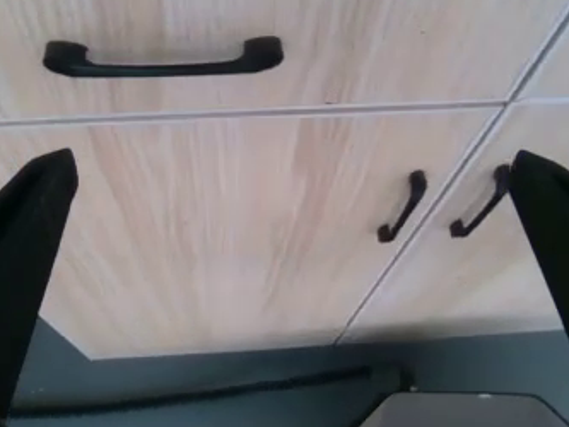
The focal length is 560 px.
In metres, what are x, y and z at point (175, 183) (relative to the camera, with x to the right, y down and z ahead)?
(-0.085, -0.024, 0.443)

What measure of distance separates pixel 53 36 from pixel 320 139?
189 millimetres

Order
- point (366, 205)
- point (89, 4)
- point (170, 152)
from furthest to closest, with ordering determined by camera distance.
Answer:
point (366, 205)
point (170, 152)
point (89, 4)

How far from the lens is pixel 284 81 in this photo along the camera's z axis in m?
0.342

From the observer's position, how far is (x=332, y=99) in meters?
0.364

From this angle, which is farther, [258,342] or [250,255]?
[258,342]

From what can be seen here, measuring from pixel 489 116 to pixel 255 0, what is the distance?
20.1cm

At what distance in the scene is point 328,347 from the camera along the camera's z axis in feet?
3.442

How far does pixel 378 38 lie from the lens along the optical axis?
0.317 metres

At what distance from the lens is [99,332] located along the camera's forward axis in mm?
819

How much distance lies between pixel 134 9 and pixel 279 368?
0.850 metres

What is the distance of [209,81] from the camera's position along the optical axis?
33.5 cm

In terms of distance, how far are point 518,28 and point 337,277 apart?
410 mm

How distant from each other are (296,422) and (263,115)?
2.497ft

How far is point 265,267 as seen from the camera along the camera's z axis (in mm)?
630

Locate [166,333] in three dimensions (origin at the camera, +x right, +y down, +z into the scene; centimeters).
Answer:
(-17.3, 17.7, 85.0)

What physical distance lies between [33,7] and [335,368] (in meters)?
0.886

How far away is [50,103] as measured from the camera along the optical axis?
13.37 inches

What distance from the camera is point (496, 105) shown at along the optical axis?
1.278 feet

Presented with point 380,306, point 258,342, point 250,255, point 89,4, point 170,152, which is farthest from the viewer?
point 258,342

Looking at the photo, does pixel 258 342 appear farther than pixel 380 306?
Yes

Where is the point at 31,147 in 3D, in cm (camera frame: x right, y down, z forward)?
(-17.1, -4.5, 38.0)

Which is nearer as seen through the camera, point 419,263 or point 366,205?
point 366,205
